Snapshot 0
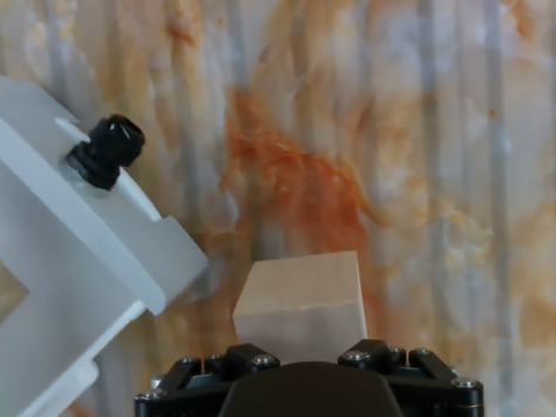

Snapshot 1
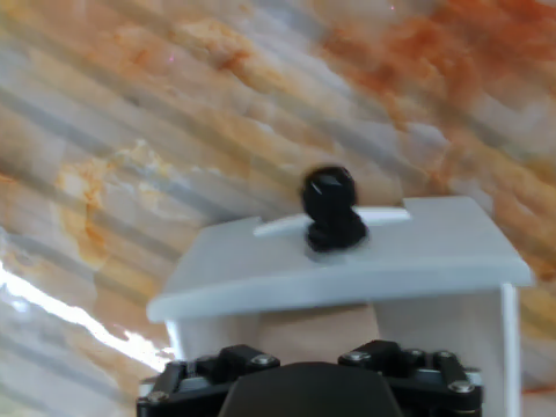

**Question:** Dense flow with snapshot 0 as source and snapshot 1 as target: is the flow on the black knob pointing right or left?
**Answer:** right

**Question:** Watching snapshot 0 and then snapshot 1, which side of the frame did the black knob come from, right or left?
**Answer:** left

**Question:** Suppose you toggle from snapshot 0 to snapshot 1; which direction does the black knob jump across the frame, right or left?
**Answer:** right

